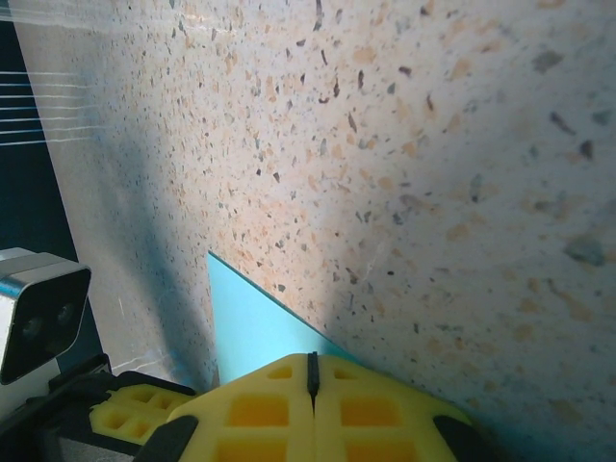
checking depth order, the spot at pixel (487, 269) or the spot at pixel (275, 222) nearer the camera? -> The spot at pixel (487, 269)
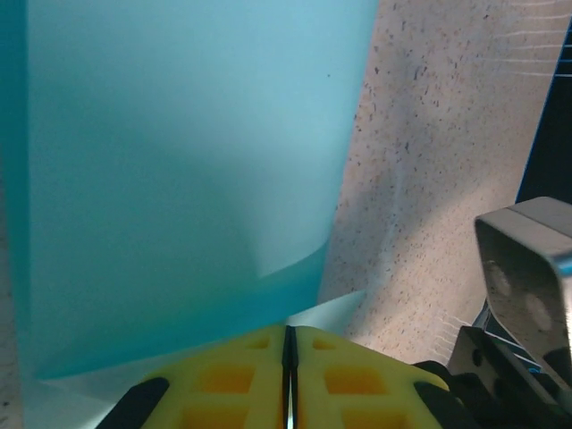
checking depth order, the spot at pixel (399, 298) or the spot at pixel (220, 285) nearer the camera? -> The spot at pixel (220, 285)
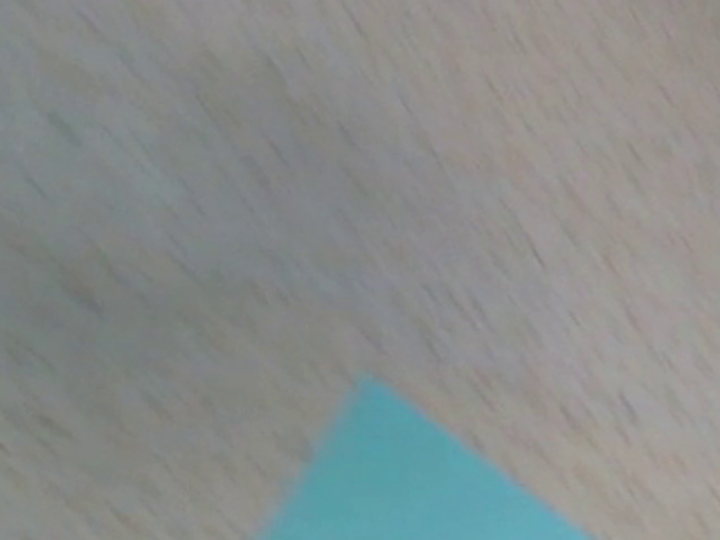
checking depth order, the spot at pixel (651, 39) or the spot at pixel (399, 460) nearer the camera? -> The spot at pixel (399, 460)
